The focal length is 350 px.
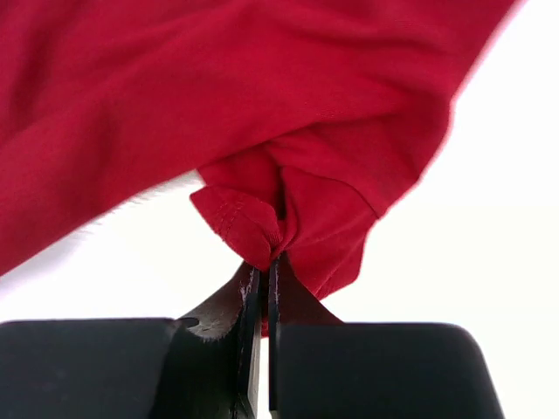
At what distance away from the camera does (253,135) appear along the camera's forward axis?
163 millimetres

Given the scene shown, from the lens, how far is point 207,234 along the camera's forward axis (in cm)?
19.5

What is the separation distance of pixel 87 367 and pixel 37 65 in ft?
0.60

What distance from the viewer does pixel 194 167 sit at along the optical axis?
0.17 metres

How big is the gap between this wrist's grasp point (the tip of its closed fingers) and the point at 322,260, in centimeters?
3.2

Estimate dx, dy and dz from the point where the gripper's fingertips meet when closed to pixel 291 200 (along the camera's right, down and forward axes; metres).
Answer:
(0.010, -0.025, 0.013)

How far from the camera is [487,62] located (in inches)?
7.11

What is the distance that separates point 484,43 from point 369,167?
0.08 m

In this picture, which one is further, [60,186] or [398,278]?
[398,278]

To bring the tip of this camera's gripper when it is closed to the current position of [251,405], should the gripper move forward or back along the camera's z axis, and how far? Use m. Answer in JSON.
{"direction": "back", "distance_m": 0.077}

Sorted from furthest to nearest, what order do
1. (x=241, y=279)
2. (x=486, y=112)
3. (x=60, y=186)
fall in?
1. (x=486, y=112)
2. (x=60, y=186)
3. (x=241, y=279)

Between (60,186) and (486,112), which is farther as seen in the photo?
(486,112)

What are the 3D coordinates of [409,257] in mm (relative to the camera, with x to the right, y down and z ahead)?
(77, 28, 208)

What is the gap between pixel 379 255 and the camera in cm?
20.6

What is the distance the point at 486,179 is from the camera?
7.79 inches

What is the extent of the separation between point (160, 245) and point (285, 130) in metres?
0.10

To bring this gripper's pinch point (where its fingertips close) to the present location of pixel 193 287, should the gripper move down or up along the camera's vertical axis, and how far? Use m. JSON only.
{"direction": "down", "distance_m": 0.025}

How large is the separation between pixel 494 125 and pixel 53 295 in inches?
10.61

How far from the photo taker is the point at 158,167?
16.6 centimetres

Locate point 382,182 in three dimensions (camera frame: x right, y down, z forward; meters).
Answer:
(0.051, -0.015, 0.174)

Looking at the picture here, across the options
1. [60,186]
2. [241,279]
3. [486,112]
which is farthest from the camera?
[486,112]

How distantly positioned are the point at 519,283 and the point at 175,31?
24.6 centimetres

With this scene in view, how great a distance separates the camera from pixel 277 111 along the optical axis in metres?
0.16

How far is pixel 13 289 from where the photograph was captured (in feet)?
0.64

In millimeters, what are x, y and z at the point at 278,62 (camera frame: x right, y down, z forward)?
(-1, -70, 162)

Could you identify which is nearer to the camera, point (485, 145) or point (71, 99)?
point (71, 99)
